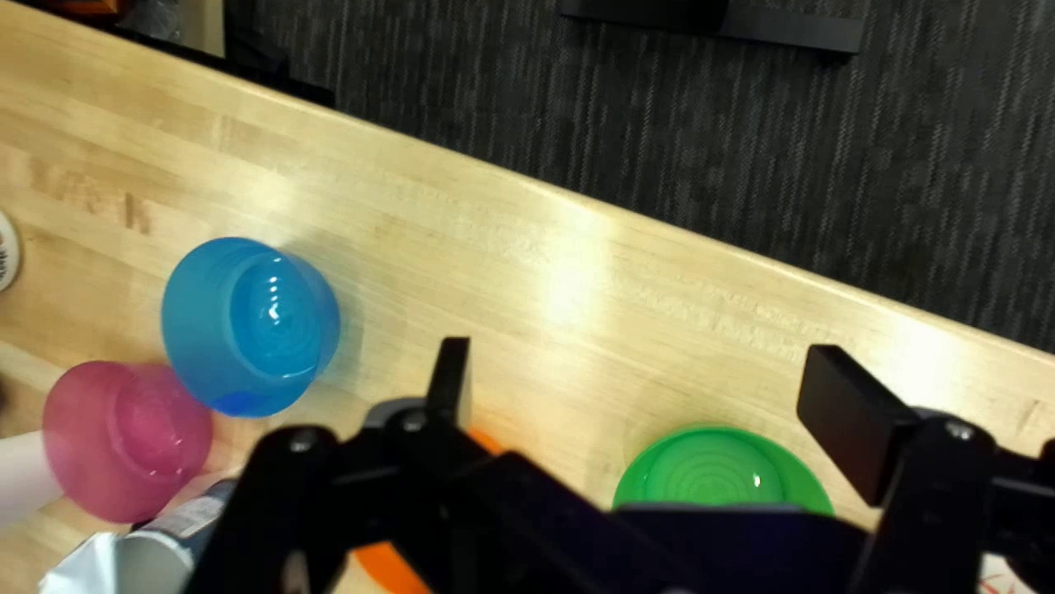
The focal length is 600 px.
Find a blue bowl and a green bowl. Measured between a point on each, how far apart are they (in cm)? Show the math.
Blue bowl: pixel (248, 325), depth ≈ 44.4 cm
Green bowl: pixel (712, 470), depth ≈ 38.1 cm
Offset in the image plane ≈ 33.4 cm
Depth offset = 44.4 - 38.1 = 6.3 cm
Straight-line distance = √(offset in the image plane² + depth offset²) = √(33.4² + 6.3²) = 34.0 cm
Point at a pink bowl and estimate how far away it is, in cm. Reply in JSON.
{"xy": [132, 441], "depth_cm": 46.4}
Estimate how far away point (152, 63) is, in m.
0.434
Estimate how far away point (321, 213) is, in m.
0.420
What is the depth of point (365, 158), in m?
0.408
